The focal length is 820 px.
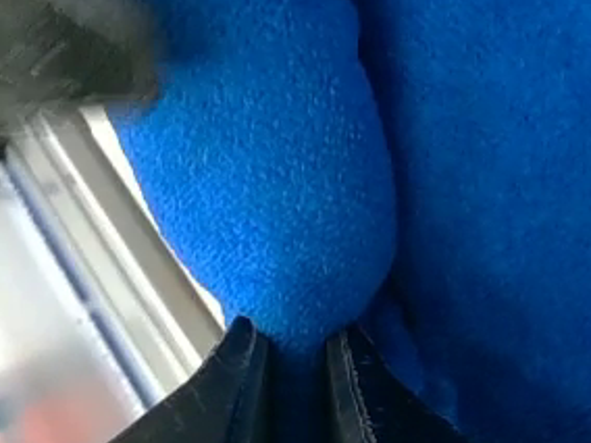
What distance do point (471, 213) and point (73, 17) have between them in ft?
0.20

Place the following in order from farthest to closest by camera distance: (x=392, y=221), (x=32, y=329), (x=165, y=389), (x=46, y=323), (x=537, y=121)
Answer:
(x=32, y=329) > (x=46, y=323) > (x=165, y=389) > (x=392, y=221) > (x=537, y=121)

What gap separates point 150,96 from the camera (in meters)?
0.10

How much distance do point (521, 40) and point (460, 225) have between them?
0.03 m

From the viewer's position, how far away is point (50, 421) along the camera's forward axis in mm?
490

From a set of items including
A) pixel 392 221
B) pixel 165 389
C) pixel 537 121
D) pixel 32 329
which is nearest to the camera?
pixel 537 121

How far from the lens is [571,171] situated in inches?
4.12

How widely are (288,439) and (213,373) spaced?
1.27 inches

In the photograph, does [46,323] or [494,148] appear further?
[46,323]

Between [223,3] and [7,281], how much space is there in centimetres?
39.3

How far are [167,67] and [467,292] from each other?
5.5cm

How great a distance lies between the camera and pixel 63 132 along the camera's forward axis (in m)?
0.30

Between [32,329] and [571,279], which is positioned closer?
[571,279]

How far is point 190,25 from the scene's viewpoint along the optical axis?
109 mm

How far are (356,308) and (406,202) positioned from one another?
0.02 metres

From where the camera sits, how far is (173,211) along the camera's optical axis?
0.13 metres

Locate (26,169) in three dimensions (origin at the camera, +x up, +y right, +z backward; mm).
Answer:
(22, -115, -351)

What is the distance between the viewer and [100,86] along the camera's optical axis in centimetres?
9.9

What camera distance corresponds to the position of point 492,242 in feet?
0.39

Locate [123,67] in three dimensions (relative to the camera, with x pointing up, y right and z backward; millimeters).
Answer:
(18, -20, -98)

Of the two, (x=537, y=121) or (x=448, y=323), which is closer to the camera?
(x=537, y=121)

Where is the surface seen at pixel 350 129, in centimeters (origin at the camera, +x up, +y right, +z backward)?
(1.3, 0.8, -11.7)

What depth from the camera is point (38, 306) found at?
0.42 metres
